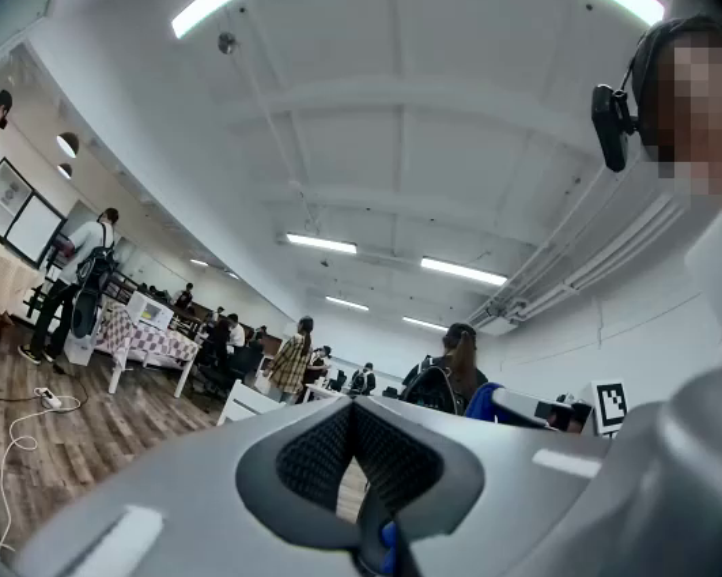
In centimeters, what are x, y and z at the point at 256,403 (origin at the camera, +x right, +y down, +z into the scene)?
(-62.6, 69.4, 104.5)

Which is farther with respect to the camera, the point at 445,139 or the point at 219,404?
the point at 219,404

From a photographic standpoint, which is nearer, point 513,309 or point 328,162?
point 328,162

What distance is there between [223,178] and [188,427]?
3.580m

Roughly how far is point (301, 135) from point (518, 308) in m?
4.319

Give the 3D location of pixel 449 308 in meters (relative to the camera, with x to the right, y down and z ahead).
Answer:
(2.289, 0.501, 5.075)

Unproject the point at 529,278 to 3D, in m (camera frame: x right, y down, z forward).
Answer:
(2.740, -0.180, 2.824)

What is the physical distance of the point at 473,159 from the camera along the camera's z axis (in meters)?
2.129

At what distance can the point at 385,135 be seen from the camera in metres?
2.216

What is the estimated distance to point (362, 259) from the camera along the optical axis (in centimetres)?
428.1

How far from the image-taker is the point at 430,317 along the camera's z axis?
5.906 m

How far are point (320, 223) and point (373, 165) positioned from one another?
5.599ft

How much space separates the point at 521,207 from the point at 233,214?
15.165 feet

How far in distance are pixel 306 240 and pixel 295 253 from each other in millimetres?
2169

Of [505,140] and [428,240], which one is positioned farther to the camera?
[428,240]

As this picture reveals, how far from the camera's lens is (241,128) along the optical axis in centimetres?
239.1

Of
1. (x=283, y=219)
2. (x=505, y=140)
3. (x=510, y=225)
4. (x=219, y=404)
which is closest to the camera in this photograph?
(x=505, y=140)

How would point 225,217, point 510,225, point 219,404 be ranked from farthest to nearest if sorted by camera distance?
1. point 225,217
2. point 510,225
3. point 219,404

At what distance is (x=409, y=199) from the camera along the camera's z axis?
9.536 ft

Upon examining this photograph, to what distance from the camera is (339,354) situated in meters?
5.716

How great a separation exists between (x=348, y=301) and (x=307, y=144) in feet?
12.416

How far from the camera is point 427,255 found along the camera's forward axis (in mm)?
3768

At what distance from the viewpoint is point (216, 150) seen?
2.466 meters
